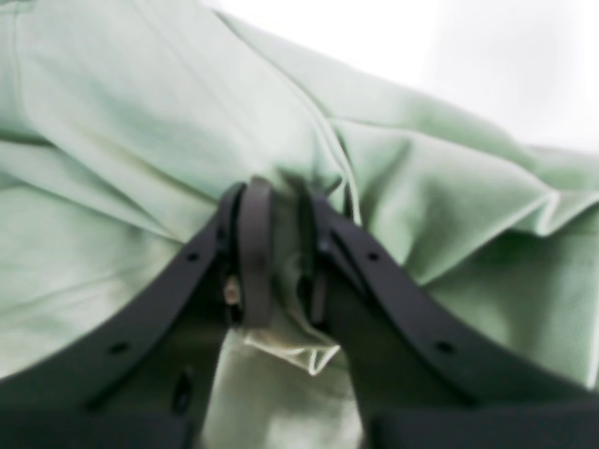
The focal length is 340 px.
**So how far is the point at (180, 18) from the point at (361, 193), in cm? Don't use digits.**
nine centimetres

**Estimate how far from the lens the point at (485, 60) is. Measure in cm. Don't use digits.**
eleven centimetres

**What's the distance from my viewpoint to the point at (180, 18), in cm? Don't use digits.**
twelve centimetres

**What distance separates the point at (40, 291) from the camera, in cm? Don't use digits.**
twelve centimetres

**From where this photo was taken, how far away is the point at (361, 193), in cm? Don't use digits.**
twelve centimetres

